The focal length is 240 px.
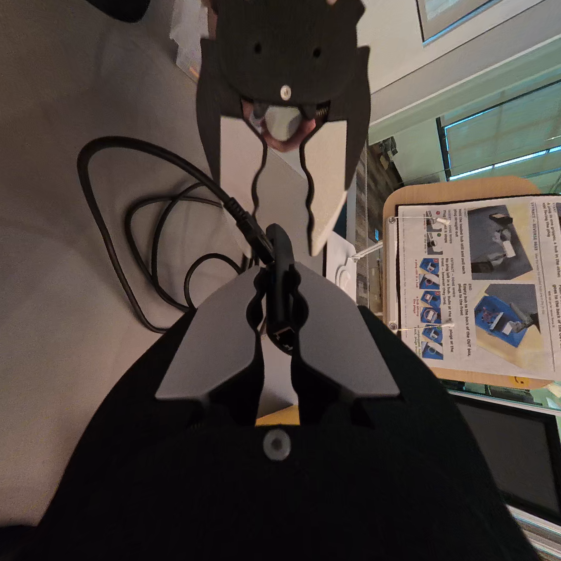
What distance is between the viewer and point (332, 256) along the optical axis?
534mm

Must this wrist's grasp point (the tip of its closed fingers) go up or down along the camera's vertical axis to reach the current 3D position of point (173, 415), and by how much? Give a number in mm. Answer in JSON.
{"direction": "down", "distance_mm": 41}

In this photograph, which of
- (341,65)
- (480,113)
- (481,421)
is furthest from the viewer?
(480,113)

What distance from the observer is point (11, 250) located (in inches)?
6.41

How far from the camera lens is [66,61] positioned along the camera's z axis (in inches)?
7.54

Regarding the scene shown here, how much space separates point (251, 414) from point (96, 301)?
0.226 m

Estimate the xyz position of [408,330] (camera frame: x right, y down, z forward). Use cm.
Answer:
(21.7, 8.5, 39.7)

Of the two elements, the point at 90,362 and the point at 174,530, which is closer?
the point at 174,530

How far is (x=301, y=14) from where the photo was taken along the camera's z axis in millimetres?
115

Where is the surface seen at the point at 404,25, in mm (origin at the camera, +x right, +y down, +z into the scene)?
(1195, -2465, 2273)

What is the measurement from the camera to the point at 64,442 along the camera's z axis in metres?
0.178

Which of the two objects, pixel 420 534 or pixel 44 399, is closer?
pixel 420 534

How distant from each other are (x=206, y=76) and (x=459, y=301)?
1.472 feet

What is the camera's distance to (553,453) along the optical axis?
1.999 ft

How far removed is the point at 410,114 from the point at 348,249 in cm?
338.1

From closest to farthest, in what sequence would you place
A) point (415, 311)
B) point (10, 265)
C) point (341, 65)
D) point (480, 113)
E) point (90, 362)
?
point (341, 65), point (10, 265), point (90, 362), point (415, 311), point (480, 113)

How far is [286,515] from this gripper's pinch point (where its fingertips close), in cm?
11.5

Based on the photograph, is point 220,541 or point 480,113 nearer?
point 220,541

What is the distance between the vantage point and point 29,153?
172 millimetres

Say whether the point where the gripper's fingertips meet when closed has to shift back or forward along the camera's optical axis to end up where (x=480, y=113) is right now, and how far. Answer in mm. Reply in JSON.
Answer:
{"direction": "forward", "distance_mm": 3111}

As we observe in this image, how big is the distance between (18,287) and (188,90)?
26.5cm

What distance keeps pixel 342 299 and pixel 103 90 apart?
28.0 cm

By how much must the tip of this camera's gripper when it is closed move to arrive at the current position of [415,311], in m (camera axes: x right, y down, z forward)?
(0.232, 0.059, 0.256)

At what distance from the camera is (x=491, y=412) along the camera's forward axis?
71.9 cm

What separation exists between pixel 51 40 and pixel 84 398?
0.284 m

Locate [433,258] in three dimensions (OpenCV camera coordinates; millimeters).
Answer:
(267, -38, 410)

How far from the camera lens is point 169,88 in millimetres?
259
